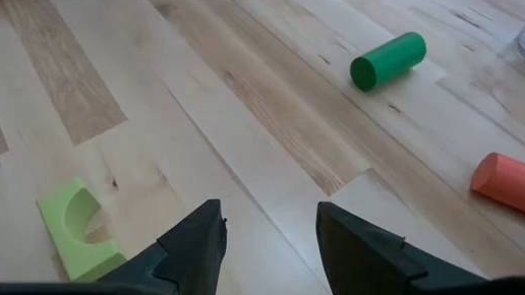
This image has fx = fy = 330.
A person stands across from the camera looking straight at it. To that person, is the green cylinder near column 377, row 67 on the right or left side of the orange cylinder near column 520, row 185?
(A) right
(B) left
A
To give the orange cylinder near column 520, row 185 more sideways clearance from the green cylinder near column 377, row 67, which way should the orange cylinder near column 520, row 185 be slid in the image, left or right?
(A) right
(B) left
A
Splitting the photo down the middle, which half would be safe to throw away if the green arch block near column 69, row 205 is needed, right or left?
(A) right
(B) left
A
If the items were listed from top to bottom as they appear in the image, would the green arch block near column 69, row 205 come after the green cylinder near column 377, row 67?
(A) yes
(B) no
A
